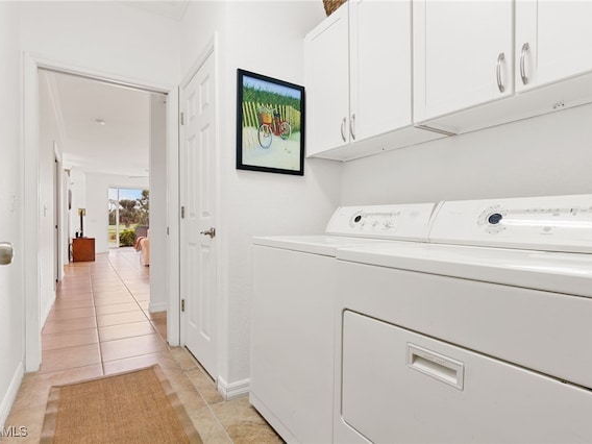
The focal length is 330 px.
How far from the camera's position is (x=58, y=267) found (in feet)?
16.2

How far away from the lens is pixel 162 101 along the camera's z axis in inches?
129

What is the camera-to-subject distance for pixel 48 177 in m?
3.85

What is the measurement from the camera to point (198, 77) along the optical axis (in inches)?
87.6

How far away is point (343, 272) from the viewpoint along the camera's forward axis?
112 cm

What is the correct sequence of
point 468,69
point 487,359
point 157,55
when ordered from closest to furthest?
point 487,359 < point 468,69 < point 157,55

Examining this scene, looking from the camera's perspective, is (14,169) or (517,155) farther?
(14,169)

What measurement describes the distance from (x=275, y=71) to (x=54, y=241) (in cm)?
436

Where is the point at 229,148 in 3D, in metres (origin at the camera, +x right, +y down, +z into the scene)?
(-0.37, -0.41, 1.85)

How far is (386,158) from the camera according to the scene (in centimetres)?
194

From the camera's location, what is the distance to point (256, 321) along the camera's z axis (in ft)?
5.50

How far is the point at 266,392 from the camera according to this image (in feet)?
5.22

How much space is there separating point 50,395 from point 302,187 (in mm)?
1878

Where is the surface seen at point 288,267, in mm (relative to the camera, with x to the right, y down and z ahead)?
(-34, 196, 1437)

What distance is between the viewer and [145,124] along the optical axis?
5.24 metres

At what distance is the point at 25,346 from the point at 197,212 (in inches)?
55.0

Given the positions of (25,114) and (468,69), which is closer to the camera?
(468,69)

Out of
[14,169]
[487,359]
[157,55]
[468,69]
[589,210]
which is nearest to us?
[487,359]

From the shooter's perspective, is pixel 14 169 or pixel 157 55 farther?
pixel 157 55

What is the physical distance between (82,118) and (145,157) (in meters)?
3.11

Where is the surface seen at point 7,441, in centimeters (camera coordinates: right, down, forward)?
(-130, 99, 147)

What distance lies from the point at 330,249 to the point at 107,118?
4.98 meters

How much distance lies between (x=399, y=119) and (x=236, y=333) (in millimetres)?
1412
